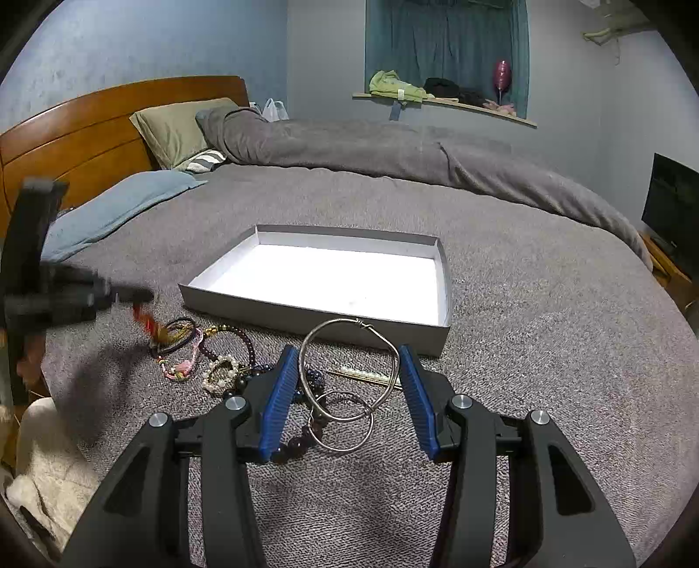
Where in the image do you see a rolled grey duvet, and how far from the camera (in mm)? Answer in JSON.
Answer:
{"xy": [392, 149], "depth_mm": 782}

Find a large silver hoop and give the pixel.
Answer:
[306, 345]

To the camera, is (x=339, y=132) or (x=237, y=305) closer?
(x=237, y=305)

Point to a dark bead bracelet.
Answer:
(245,339)

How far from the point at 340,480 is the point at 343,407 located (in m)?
0.058

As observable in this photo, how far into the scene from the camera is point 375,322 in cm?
21.9

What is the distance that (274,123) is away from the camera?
1196 millimetres

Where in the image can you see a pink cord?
(184, 366)

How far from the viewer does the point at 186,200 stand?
67.0cm

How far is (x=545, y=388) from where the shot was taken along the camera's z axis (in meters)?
0.180

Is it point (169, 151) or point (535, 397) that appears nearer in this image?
point (535, 397)

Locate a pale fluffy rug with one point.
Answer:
[43, 471]

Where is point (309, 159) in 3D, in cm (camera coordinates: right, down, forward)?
(-12.9, -44.6, 87.3)

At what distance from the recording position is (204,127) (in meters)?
0.982

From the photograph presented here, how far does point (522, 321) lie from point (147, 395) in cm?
39.3

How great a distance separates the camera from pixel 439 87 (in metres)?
1.735

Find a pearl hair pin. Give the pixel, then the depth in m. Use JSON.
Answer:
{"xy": [371, 375], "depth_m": 0.209}

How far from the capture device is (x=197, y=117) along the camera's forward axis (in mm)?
968

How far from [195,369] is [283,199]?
505mm

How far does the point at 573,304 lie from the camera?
274 mm

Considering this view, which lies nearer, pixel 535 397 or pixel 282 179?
pixel 535 397

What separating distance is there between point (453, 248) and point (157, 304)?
0.438 metres

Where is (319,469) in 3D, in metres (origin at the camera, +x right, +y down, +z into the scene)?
(-0.018, 0.126, 0.154)
